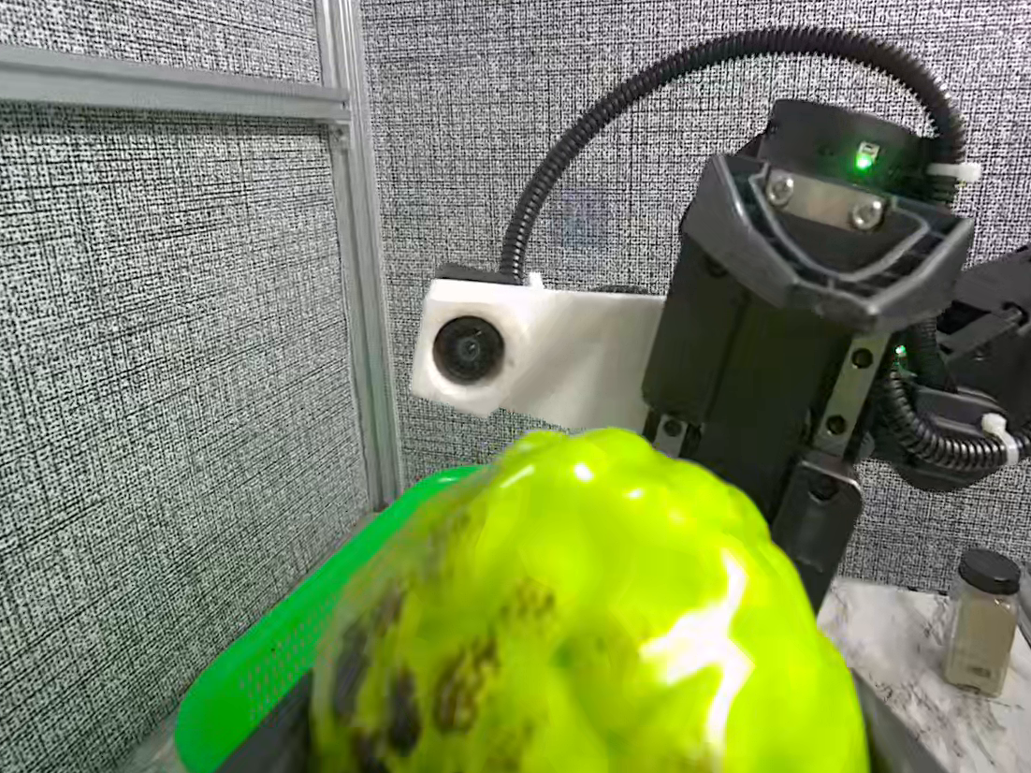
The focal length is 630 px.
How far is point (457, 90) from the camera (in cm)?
69.9
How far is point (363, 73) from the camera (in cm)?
71.2
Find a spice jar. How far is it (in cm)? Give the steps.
Position in the image: (980, 640)
Edges: (973, 689), (993, 551)
Size in the image = √((993 − 973)² + (689 − 551)²) = 139 px
True size ≈ 11.1 cm
Depth = focal length × true size ÷ size in the image = 630 × 11.1 ÷ 139 = 50.3 cm
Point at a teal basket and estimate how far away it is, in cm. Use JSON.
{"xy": [244, 683], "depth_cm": 43.4}
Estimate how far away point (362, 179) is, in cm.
73.8
